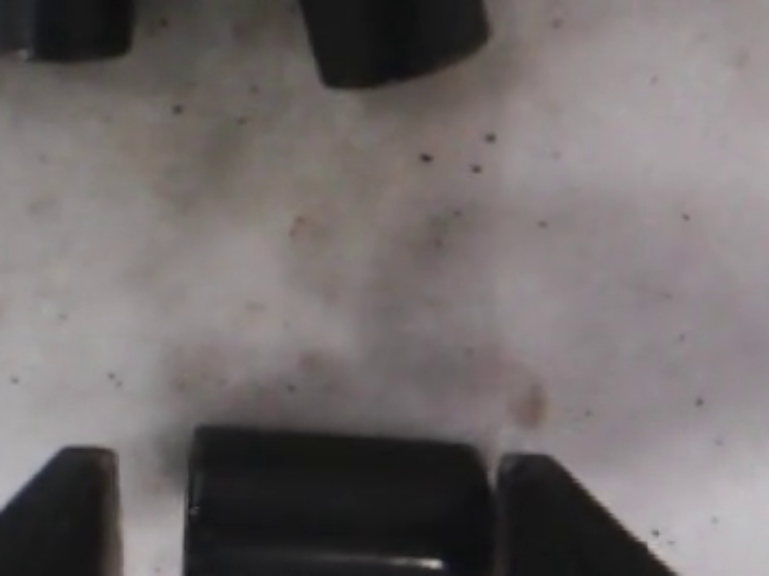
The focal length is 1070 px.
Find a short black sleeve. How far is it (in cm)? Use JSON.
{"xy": [339, 509], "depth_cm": 11.9}
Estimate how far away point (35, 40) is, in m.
0.099
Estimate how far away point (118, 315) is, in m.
0.125
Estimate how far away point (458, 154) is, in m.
0.121
